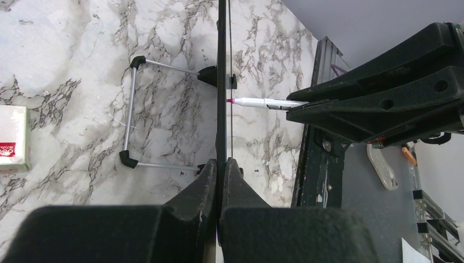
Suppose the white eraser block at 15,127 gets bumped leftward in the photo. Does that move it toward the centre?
no
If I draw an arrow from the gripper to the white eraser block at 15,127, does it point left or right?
left
